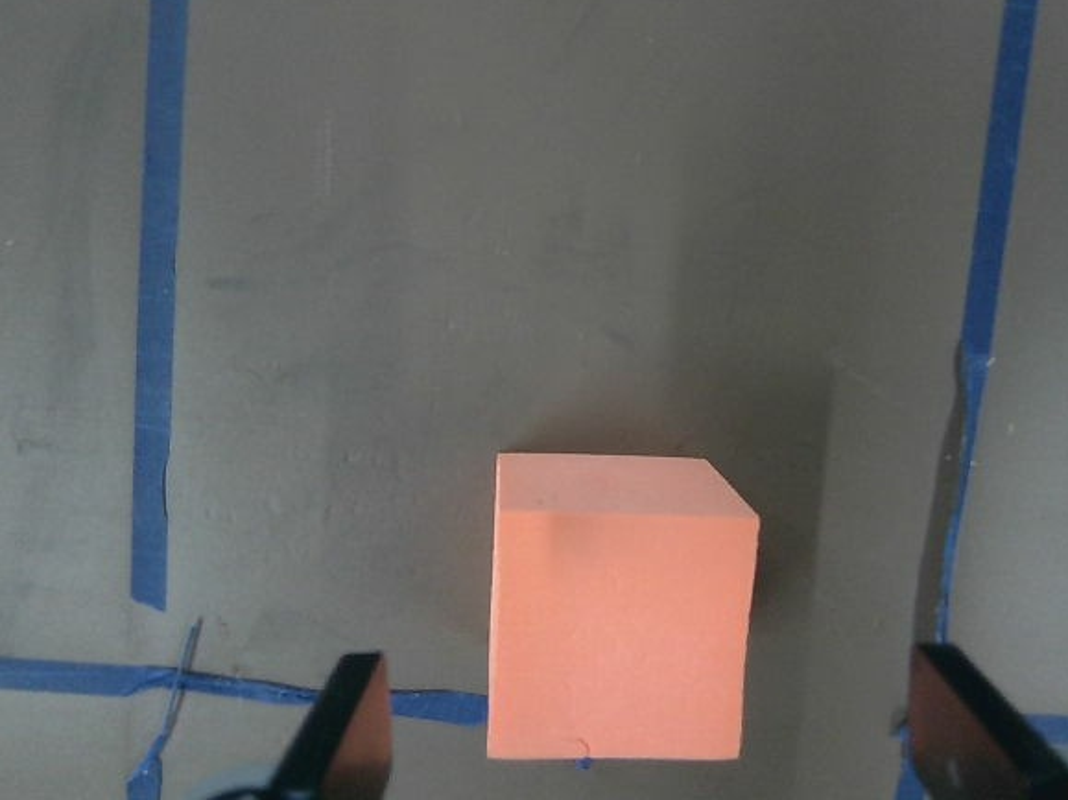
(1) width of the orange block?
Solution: 2.3 inches
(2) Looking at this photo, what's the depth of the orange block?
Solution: 7.7 inches
